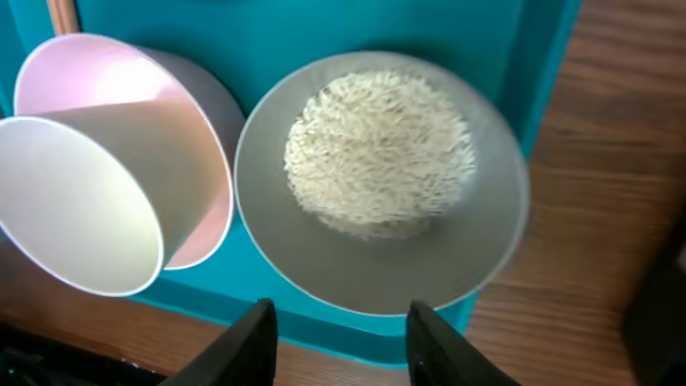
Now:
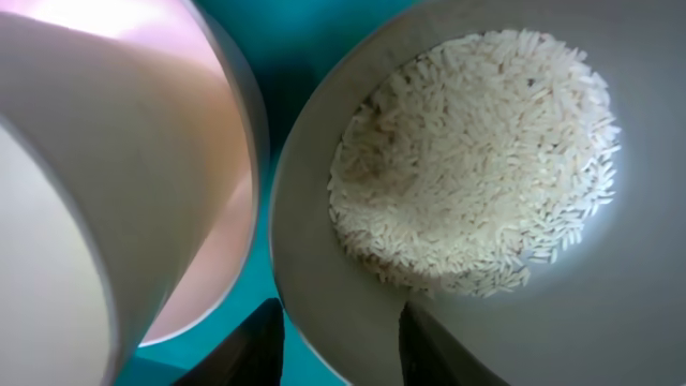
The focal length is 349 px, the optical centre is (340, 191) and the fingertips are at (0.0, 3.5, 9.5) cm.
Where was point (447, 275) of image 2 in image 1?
[372, 223]
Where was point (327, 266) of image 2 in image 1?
[290, 217]
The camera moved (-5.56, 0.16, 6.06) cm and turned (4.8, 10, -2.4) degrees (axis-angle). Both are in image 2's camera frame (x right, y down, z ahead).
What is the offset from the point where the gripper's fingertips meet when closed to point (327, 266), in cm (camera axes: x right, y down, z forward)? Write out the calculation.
In image 1: (290, 217)
Lens distortion: small
Corrected for the turn = (290, 217) rotated by (-4.8, -10, 2.4) degrees = (223, 245)
Shift in x = 223 - 327 = -104 px
Pixels from centre = 223 - 340 = -117 px
Depth = (focal length * move right - pixels from centre * move ahead) / shift = (349 * (-5.56) - (-117) * 6.06) / (-104) = (-1940.44 - (-709.02)) / (-104) = -1231.42 / (-104) = 11.8 cm
Right of the camera = (x - centre x) * depth / focal length = (327 - 340) * 11.8 / 349 = -0.4 cm
Down from the camera = (y - centre y) * depth / focal length = (266 - 191) * 11.8 / 349 = 2.5 cm
From the fingertips = (right, down, depth) - fingertips = (-0.4, 2.5, 11.8) - (0.0, 3.5, 9.5) = (-0.4, -1.0, 2.3) cm
Is that point where the fingertips would close? no
